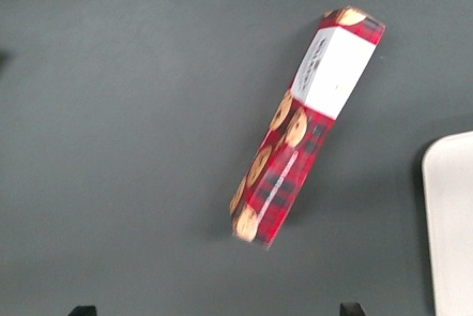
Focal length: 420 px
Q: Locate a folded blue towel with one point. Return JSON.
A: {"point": null}
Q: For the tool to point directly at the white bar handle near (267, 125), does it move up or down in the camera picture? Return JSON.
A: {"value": null}
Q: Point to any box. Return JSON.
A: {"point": [306, 124]}
